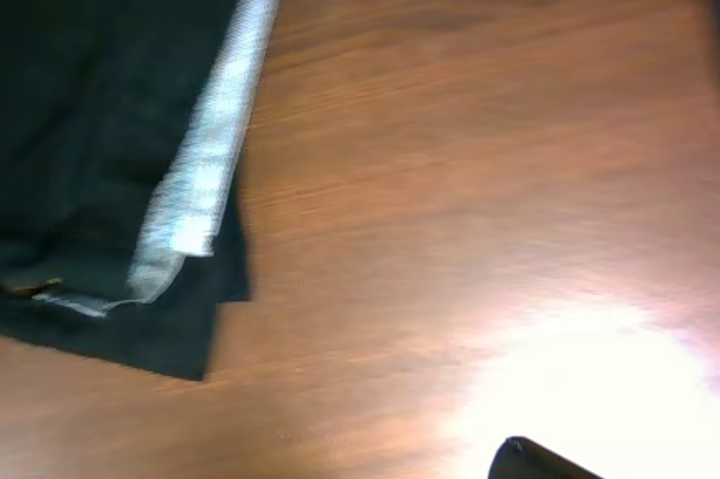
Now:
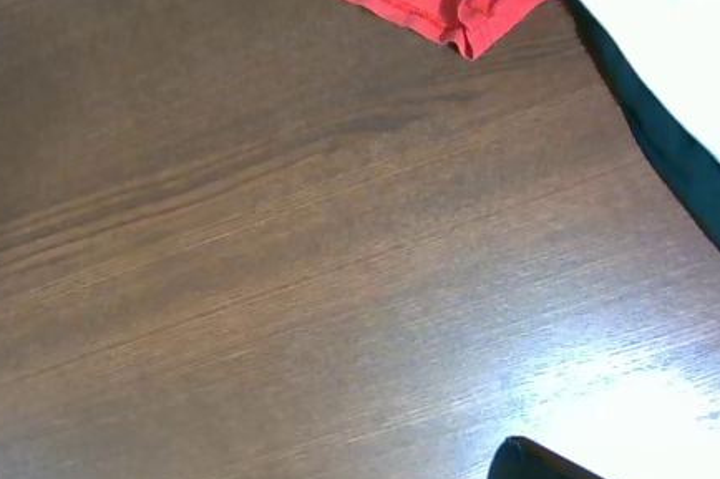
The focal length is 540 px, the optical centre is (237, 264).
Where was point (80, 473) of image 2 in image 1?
[68, 359]
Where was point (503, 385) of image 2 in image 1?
[515, 323]
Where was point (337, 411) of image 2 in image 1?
[342, 329]
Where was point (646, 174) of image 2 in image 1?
out of view
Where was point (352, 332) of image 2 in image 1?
[370, 250]
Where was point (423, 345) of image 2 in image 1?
[443, 273]
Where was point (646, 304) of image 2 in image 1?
[685, 259]
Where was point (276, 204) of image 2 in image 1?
[309, 100]
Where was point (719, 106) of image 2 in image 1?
out of view
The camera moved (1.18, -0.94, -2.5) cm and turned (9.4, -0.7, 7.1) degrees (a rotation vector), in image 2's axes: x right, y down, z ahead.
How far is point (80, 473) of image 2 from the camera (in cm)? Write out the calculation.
In image 1: (68, 359)
Lens distortion: small
With the camera's turn undone = (68, 359) rotated by (-9.4, 0.7, -7.1) degrees = (87, 474)
Disparity in x = 87 - 80 = 7 px, too small to triangulate
Estimated depth ≈ 36.0 cm
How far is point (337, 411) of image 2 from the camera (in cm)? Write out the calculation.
In image 1: (342, 329)
Lens distortion: small
With the camera's turn undone = (342, 329) rotated by (-9.4, 0.7, -7.1) degrees = (365, 407)
Disparity in x = 365 - 337 = 28 px
Pixels from centre = 365 - 237 = 128 px
Depth = (focal length × move right - pixels from centre × move ahead) / disparity = (540 × 1.18 - 128 × (-2.5)) / 28 = (637.2 - (-320)) / 28 = 957.2 / 28 = 34.2 cm
